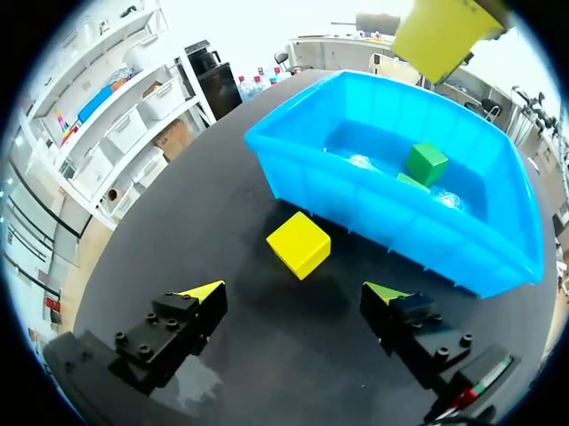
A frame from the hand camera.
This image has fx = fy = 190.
(1) What's the camera depth reading for the yellow cube at x=299, y=244? In centimeters, please.
Solution: ~11.6 centimetres
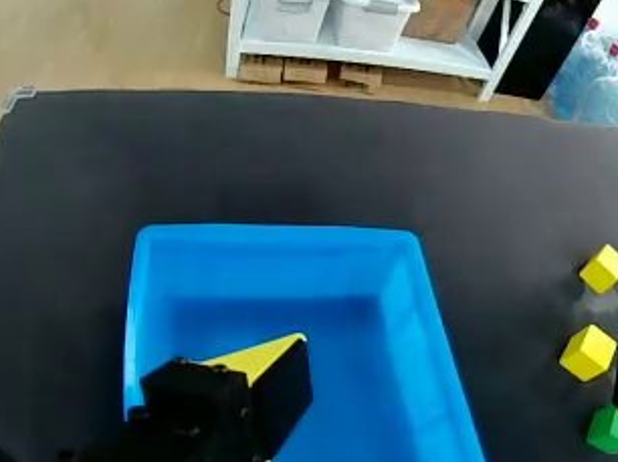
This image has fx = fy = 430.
(2) What's the camera depth reading for the spot at pixel x=493, y=180? In centimeters, please.
Solution: ~39.7 centimetres
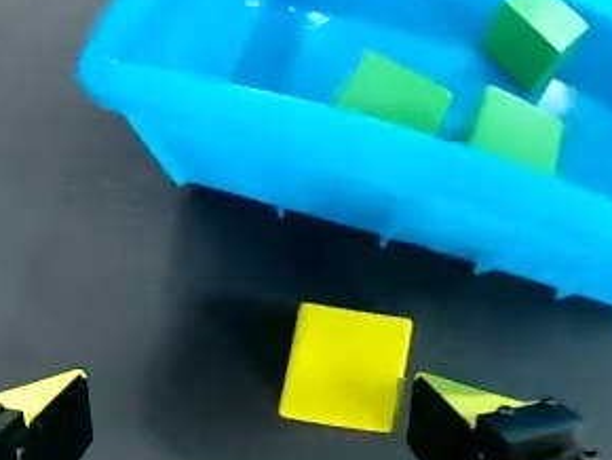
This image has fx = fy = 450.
(3) What's the camera depth reading for the yellow cube at x=349, y=368? In centimeters, please.
Solution: ~10.9 centimetres
